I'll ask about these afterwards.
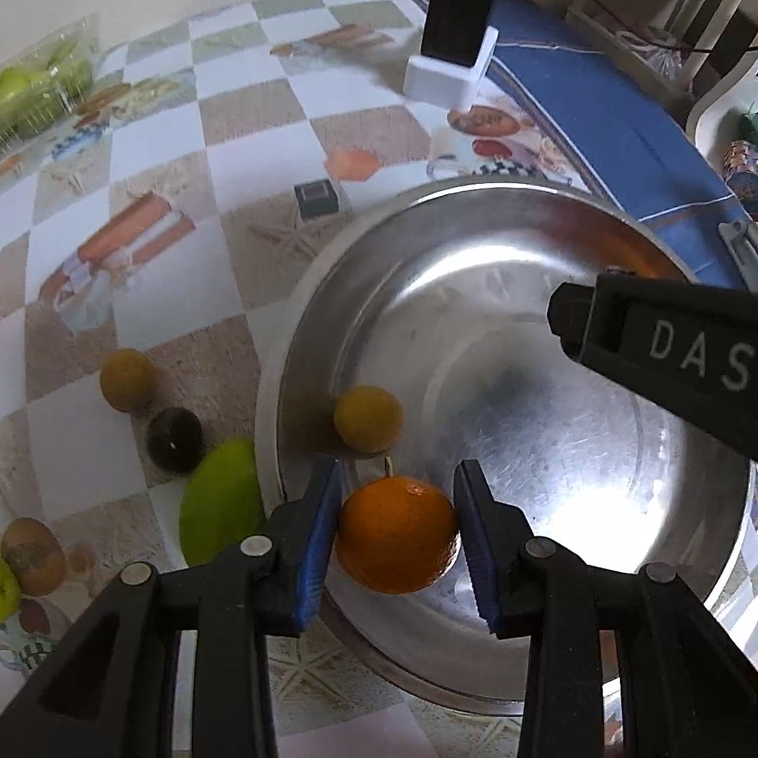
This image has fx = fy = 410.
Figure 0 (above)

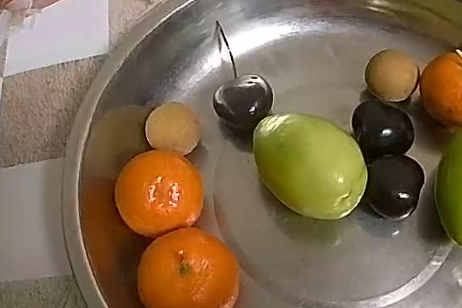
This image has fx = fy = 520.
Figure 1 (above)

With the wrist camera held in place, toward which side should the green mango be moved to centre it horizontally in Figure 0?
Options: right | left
right
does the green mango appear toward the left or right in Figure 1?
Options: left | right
right
